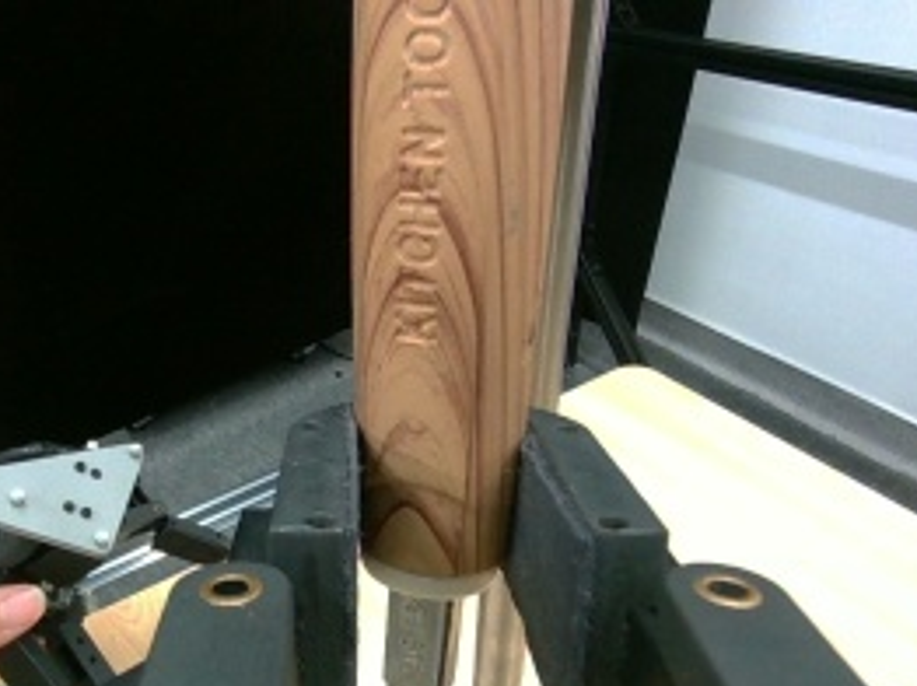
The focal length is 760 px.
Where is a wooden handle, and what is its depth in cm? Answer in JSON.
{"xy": [456, 61], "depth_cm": 7.9}
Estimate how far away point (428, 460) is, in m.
0.094
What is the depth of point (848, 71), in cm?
99.4
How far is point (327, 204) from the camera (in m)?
1.512
